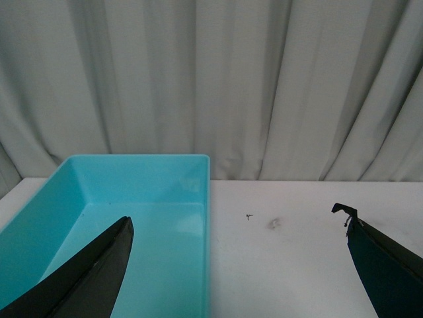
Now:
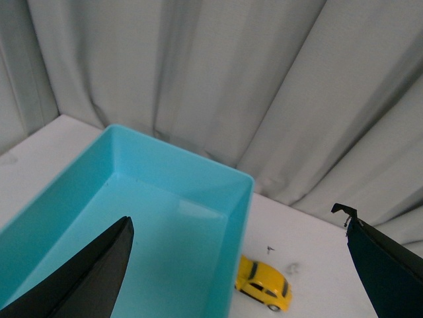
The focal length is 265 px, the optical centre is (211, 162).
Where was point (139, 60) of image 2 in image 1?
[76, 94]
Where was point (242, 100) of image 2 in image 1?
[173, 96]
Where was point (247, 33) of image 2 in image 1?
[151, 39]
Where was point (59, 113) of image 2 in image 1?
[22, 177]
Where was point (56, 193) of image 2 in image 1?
[31, 219]
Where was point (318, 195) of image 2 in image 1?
[271, 156]
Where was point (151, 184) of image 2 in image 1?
[124, 202]
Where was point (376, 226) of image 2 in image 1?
[333, 164]
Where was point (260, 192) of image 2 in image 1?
[227, 177]
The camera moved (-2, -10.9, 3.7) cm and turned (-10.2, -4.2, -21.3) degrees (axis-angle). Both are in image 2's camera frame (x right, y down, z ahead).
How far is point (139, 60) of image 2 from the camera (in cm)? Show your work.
Same point in image 1: (76, 94)
Lens distortion: small
With the camera's turn undone = (76, 94) rotated by (10.2, 4.2, 21.3) degrees = (134, 0)
Disparity in y = 0 − 60 = -60 px
Pixels from centre = 0 − 162 = -162 px
Depth = (focal length × move down − pixels from centre × move ahead) / disparity = (265 × (-10.9) − (-162) × 3.7) / (-60) = (-2888.5 − (-599.4)) / (-60) = -2289.1 / (-60) = 38.2 cm
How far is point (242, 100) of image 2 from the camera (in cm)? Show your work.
Same point in image 1: (173, 96)
Lens distortion: small
With the camera's turn undone = (173, 96) rotated by (10.2, 4.2, 21.3) degrees = (228, 38)
Disparity in y = 38 − 100 = -62 px
Pixels from centre = 38 − 162 = -124 px
Depth = (focal length × move down − pixels from centre × move ahead) / disparity = (265 × (-10.9) − (-124) × 3.7) / (-62) = (-2888.5 − (-458.8)) / (-62) = -2429.7 / (-62) = 39.2 cm
